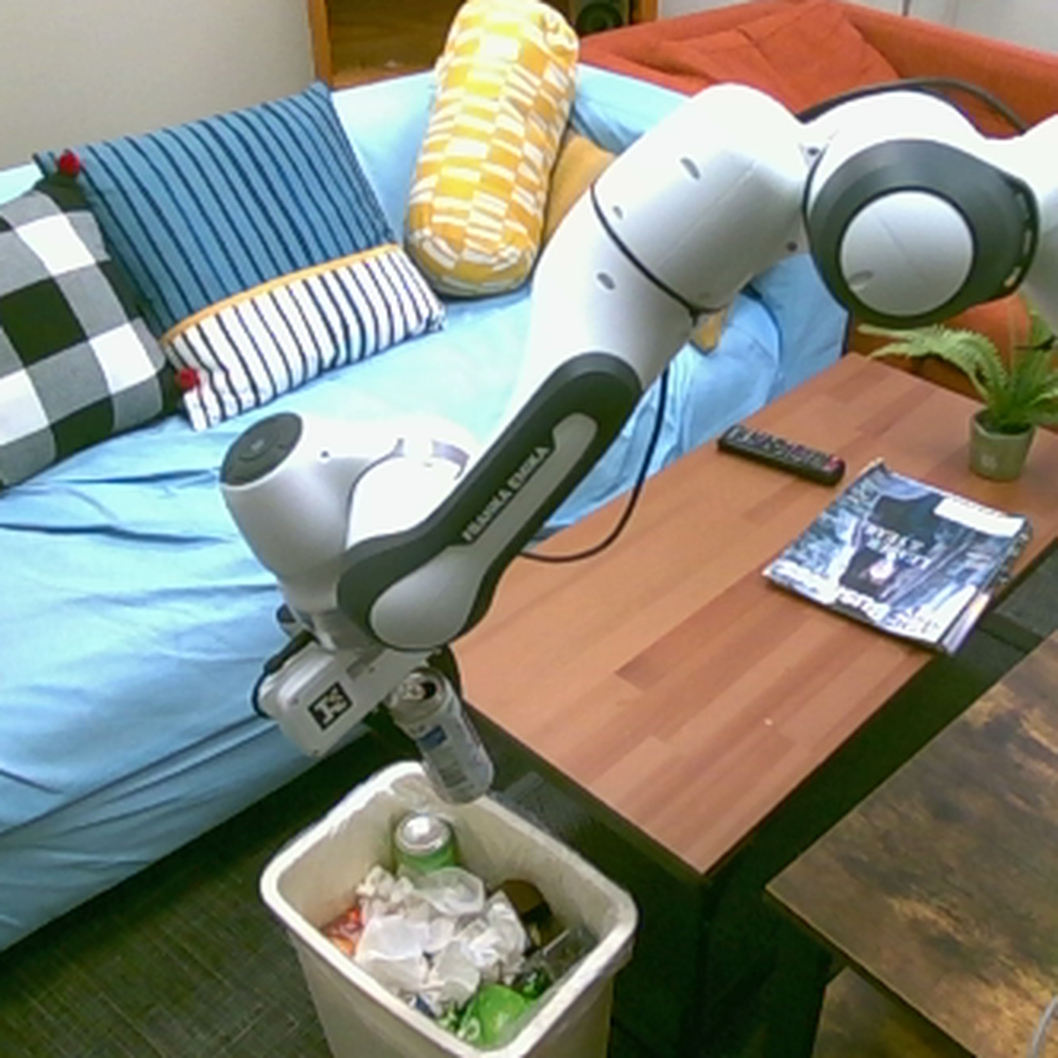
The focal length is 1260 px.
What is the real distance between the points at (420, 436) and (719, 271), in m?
0.26
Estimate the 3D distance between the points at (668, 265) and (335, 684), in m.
0.44
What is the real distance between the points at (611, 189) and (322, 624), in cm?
39.4
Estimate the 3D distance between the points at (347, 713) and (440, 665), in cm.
9.5
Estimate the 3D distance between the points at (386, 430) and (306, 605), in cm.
14.6
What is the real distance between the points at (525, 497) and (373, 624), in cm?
13.4
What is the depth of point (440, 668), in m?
1.05
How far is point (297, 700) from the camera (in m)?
0.94
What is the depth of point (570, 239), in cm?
76.2
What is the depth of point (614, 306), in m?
0.75
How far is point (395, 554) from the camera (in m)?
0.79
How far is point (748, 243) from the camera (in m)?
0.73
